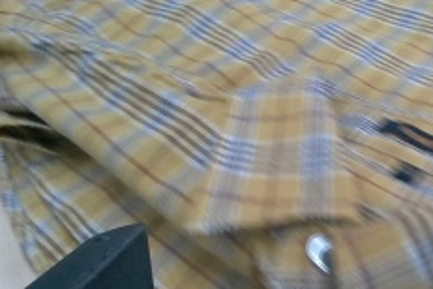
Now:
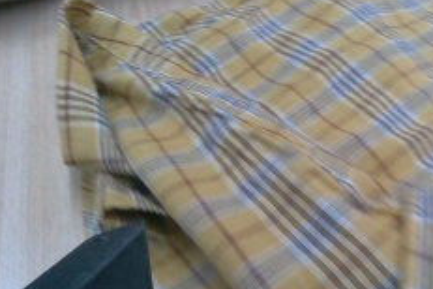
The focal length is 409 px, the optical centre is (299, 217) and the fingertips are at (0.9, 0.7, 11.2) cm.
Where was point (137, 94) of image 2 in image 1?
[21, 49]
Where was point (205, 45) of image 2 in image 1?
[83, 15]
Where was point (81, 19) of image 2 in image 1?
out of view
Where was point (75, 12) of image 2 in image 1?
out of view
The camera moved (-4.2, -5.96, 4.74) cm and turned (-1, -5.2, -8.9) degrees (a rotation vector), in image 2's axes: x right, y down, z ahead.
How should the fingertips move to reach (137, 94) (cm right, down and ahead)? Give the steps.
Match in image 1: (21, 49)
Lens distortion: small
With the camera's turn undone = (21, 49) rotated by (1, 5.2, 8.9) degrees = (98, 13)
Parallax in y = 13 - 94 = -81 px
Pixels from centre = 13 - 217 = -204 px
Depth = (focal length * move down - pixels from centre * move ahead) / parallax = (409 * (-5.96) - (-204) * 4.74) / (-81) = (-2437.64 - (-966.96)) / (-81) = -1470.68 / (-81) = 18.2 cm
Right of the camera = (x - centre x) * depth / focal length = (137 - 299) * 18.2 / 409 = -7.2 cm
Down from the camera = (y - centre y) * depth / focal length = (94 - 217) * 18.2 / 409 = -5.5 cm
Offset = (right, down, depth) - fingertips = (-7.2, -5.5, 18.2) - (0.9, 0.7, 11.2) = (-8.1, -6.2, 7.0) cm
Between the fingers? no
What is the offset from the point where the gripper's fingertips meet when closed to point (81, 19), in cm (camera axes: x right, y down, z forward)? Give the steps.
Match in image 1: out of view, so can't triangulate
Depth by eye ~ 18.5 cm
Right of the camera = (x - centre x) * depth / focal length = (81 - 299) * 18.5 / 409 = -9.9 cm
Down from the camera = (y - centre y) * depth / focal length = (19 - 217) * 18.5 / 409 = -9.0 cm
Offset = (right, down, depth) - fingertips = (-9.9, -9.0, 18.5) - (0.9, 0.7, 11.2) = (-10.8, -9.7, 7.3) cm
Between the fingers? no
